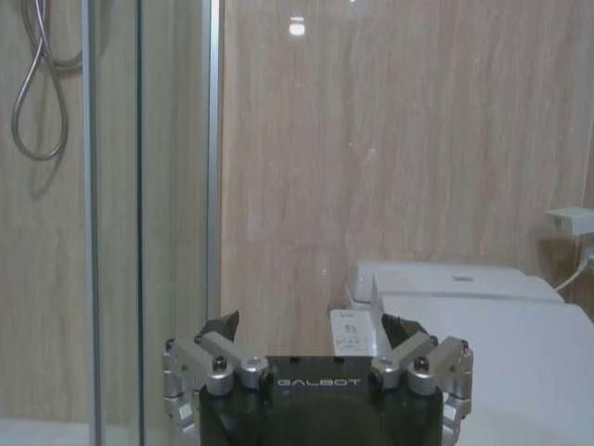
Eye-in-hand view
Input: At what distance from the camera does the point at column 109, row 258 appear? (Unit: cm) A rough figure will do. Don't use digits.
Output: forty-one centimetres
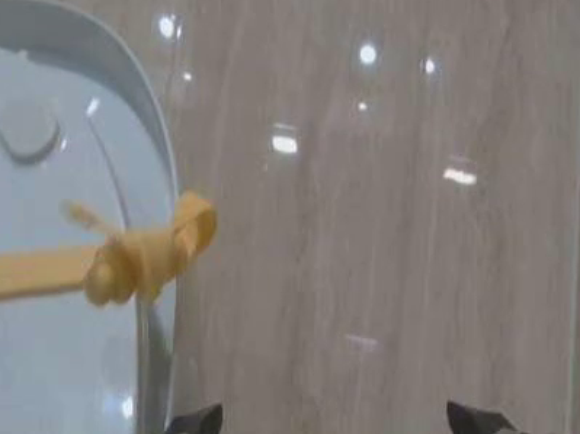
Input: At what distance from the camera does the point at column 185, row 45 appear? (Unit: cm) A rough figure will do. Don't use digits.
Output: sixty centimetres
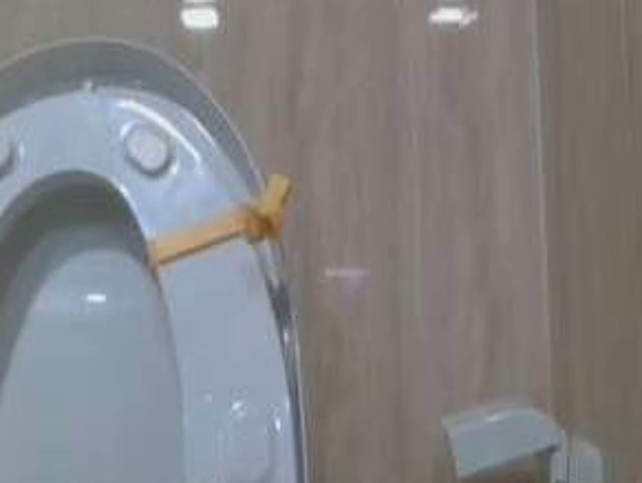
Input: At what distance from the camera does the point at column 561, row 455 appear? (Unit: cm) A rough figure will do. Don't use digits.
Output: seventy-two centimetres
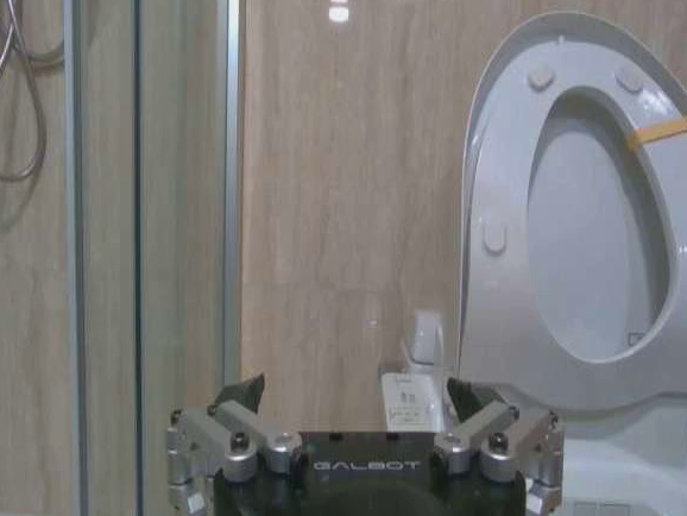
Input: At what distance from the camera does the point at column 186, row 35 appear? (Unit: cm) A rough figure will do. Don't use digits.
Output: sixty-five centimetres
